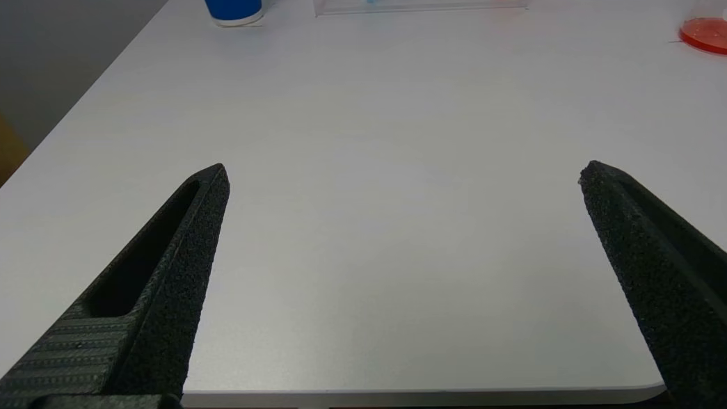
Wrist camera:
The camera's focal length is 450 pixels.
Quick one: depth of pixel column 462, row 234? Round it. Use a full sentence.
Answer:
The distance between the lens and pixel column 462, row 234 is 27 cm.
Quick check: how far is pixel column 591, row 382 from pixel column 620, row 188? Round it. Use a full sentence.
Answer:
A string stretched from pixel column 591, row 382 to pixel column 620, row 188 would measure 14 cm.
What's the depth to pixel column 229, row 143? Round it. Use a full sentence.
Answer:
From the viewpoint of this photo, pixel column 229, row 143 is 35 cm away.
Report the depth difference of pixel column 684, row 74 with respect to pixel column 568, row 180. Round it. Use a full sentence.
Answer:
Behind pixel column 568, row 180, at a greater camera distance, sits pixel column 684, row 74, by 8 cm.
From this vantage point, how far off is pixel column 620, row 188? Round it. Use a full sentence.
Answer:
The camera sees pixel column 620, row 188 at a depth of 10 cm.
